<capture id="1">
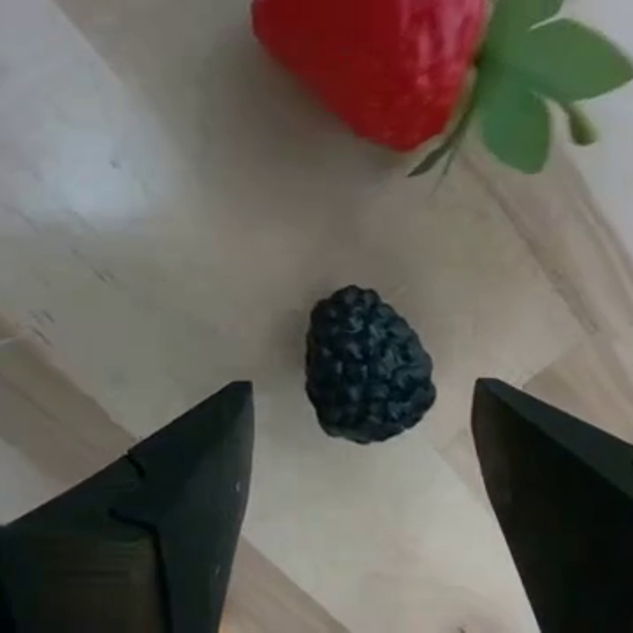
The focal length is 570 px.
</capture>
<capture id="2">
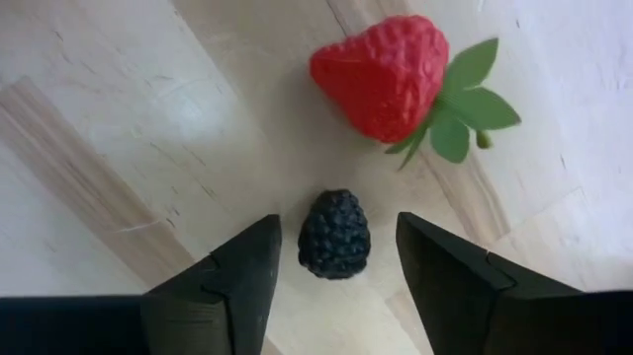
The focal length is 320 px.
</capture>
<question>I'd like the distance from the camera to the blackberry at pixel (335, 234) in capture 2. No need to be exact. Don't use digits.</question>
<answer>four inches</answer>
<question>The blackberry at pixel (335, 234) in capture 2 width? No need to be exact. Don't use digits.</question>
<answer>one inch</answer>
